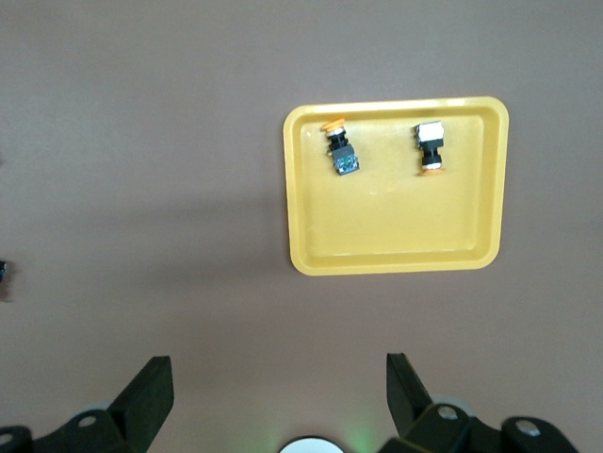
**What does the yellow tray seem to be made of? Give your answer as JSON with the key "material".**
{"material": "plastic"}

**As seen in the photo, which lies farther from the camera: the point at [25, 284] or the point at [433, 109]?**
the point at [25, 284]

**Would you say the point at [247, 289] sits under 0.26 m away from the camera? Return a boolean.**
false

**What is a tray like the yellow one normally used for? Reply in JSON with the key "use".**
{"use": "holding or carrying small items"}

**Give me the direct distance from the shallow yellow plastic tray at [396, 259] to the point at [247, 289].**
around 0.256 m

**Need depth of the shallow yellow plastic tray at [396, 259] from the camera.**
around 0.598 m

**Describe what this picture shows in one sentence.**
A shallow yellow tray holding two small parts with orange ends sits on a plain grey surface, with black gripper jaws visible at the bottom edge.

